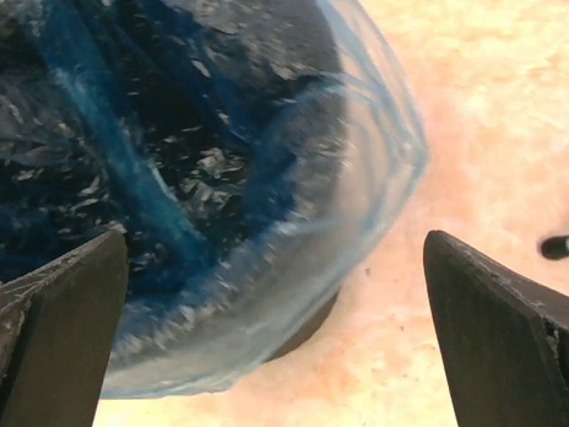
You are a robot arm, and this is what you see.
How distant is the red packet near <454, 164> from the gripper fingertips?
I don't see any red packet in this image.

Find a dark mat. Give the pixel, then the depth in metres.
No dark mat in view, so I can't say.

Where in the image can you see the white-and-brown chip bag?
I don't see a white-and-brown chip bag.

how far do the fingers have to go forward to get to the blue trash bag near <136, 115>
Ignoring sideways offset, the blue trash bag near <136, 115> is ahead of the fingertips along the gripper's pointing direction by 0.203 metres.

